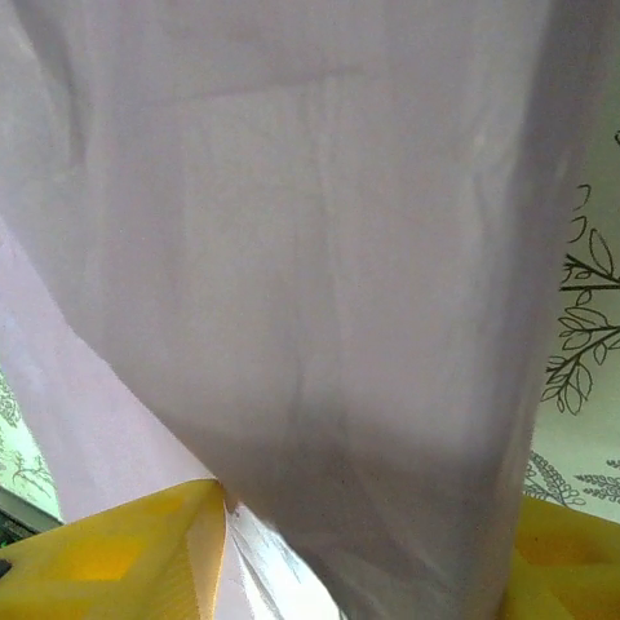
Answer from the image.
whats the distance to the paper seen at (317, 283) from the gripper fingers

4.1 centimetres

